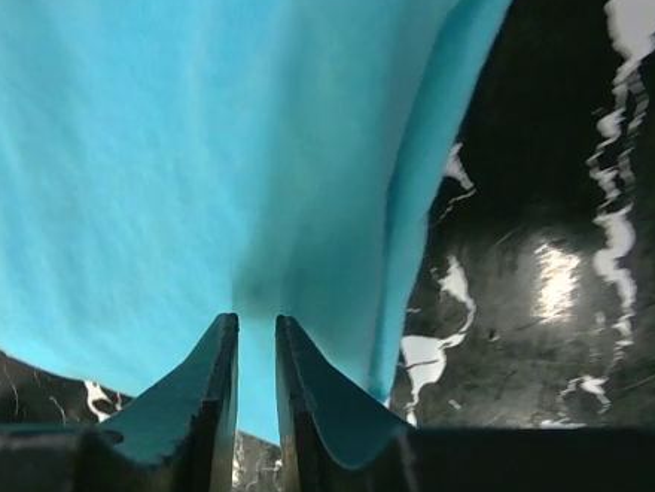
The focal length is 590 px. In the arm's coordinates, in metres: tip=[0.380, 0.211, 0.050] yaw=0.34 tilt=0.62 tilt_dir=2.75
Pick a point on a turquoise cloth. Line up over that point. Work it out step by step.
Turquoise cloth: at (152, 109)
Where the gripper would land: (270, 310)
Error right in the image ≈ -0.037 m
Error up in the image ≈ 0.048 m
Image right, in the arm's axes = (cos(yaw), sin(yaw)) = (cos(0.34), sin(0.34)) = (0.943, 0.333)
Image up, in the arm's axes = (-sin(yaw), cos(yaw)) = (-0.333, 0.943)
Move = error right × image right + error up × image up = -0.037 × (0.943, 0.333) + 0.048 × (-0.333, 0.943) = (-0.051, 0.033) m
New position = tip + move = (0.380, 0.211) + (-0.051, 0.033) = (0.329, 0.244) m
Length of the move = √((-0.051)² + 0.033²) = 0.061 m
Lined up already (within 0.02 m)? 0.061 ≥ 0.02, so no
